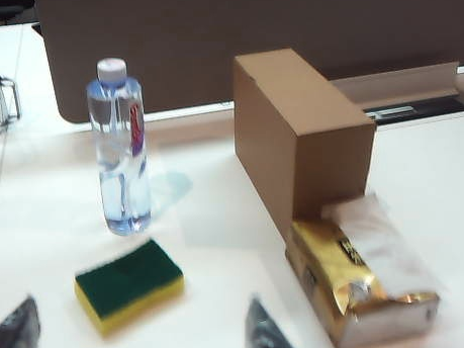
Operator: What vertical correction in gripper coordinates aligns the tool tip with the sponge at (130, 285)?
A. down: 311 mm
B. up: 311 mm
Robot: A
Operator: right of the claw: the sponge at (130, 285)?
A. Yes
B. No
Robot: B
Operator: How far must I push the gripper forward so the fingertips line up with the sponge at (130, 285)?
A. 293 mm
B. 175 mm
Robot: A
